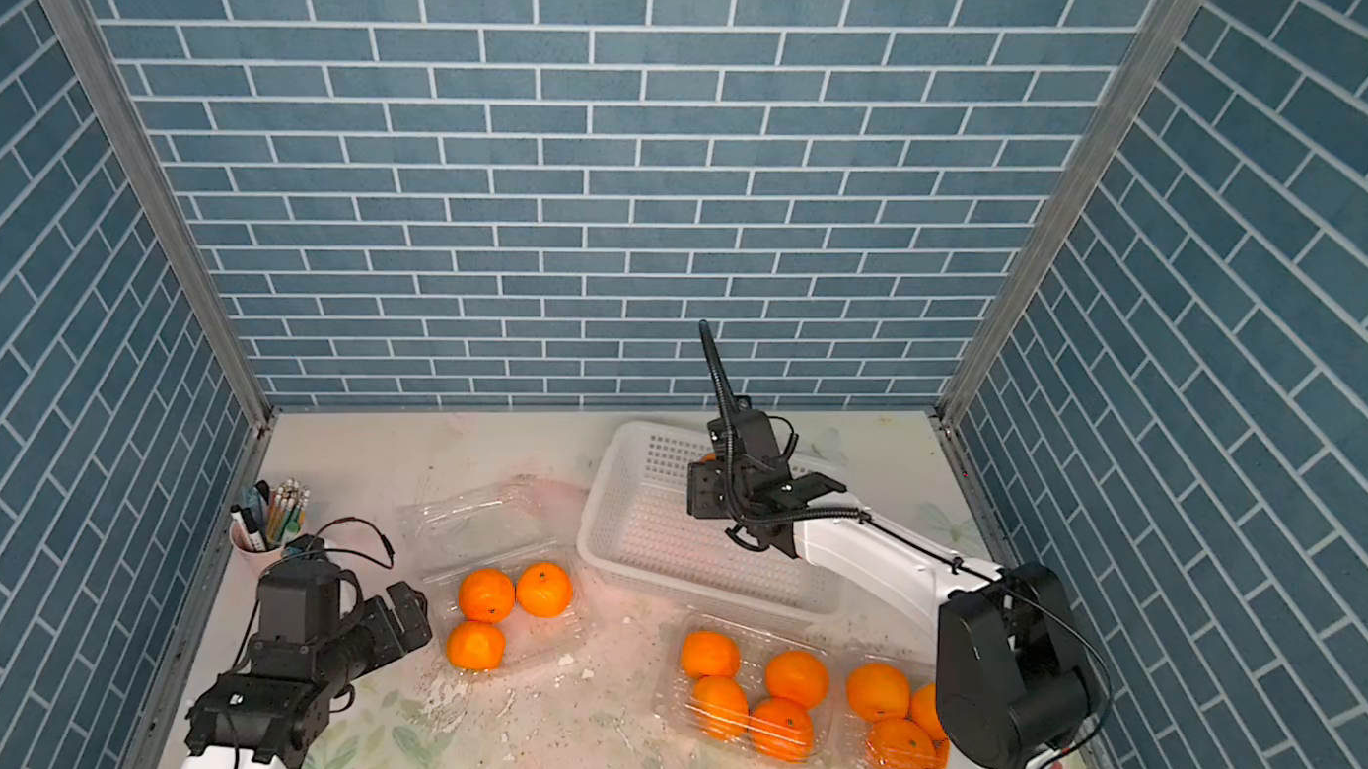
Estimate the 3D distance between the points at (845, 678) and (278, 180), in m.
0.964
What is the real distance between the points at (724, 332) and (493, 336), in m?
0.365
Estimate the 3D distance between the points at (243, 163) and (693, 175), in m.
0.577
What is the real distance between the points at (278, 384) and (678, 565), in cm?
73.5
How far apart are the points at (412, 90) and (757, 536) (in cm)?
65.7
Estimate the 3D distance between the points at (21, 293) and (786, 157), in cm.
88.1
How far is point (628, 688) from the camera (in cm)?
92.7
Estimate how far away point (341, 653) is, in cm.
64.7
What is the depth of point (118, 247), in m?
0.898
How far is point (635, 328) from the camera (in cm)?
113.9
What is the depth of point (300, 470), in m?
1.158
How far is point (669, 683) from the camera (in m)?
0.943
